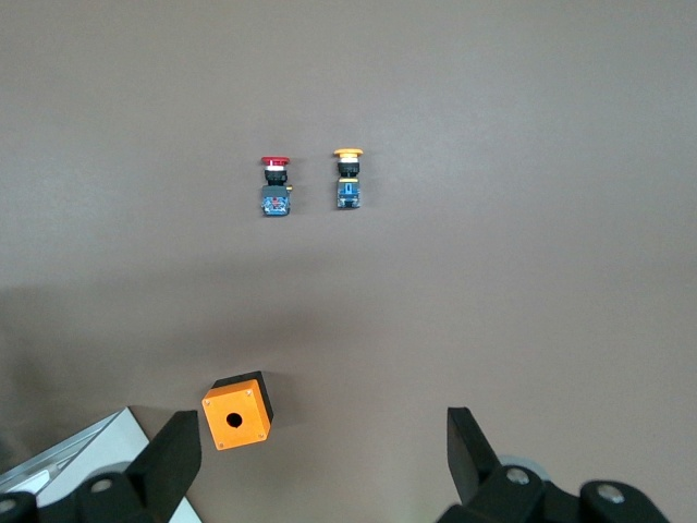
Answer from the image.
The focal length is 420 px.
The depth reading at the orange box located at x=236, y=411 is 0.577 m.
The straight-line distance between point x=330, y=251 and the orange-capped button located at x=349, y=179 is 0.108 m.
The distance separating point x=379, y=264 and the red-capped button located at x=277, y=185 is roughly 0.180 m.
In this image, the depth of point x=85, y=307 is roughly 0.612 m.
